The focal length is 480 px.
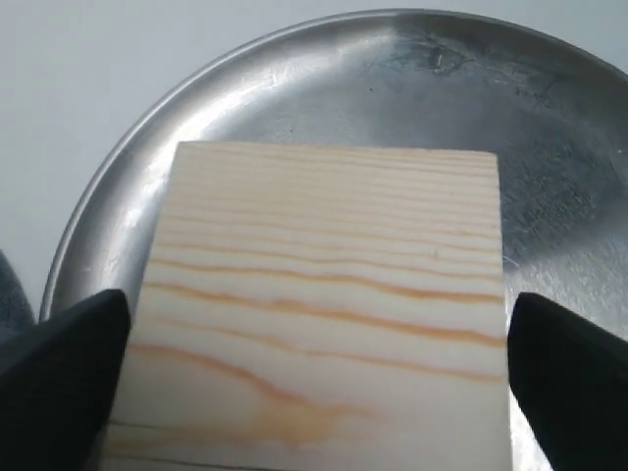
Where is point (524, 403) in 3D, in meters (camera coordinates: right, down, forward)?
(0.048, 0.043, 0.112)

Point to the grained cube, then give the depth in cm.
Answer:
(324, 245), 10.6 cm

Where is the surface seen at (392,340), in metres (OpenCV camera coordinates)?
(0.016, 0.025, 0.097)

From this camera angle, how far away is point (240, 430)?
91mm

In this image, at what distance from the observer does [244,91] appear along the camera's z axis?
0.222 meters

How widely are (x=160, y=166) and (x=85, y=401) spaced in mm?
123

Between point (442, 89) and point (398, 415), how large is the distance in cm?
16.9

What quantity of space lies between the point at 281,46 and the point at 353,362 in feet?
0.565

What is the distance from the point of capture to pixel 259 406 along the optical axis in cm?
9.2

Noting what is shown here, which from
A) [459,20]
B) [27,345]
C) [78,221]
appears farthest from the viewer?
[459,20]

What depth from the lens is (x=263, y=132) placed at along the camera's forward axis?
0.220 meters

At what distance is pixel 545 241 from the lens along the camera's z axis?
193 mm

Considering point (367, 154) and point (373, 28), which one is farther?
point (373, 28)

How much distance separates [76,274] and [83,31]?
0.139 m

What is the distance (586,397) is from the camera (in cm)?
9.0

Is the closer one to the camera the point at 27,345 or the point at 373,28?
the point at 27,345

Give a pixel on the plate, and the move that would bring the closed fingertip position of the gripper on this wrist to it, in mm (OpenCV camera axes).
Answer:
[549,147], offset (100, -63, 88)

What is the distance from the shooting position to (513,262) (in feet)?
0.624

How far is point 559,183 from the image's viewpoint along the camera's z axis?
202 mm
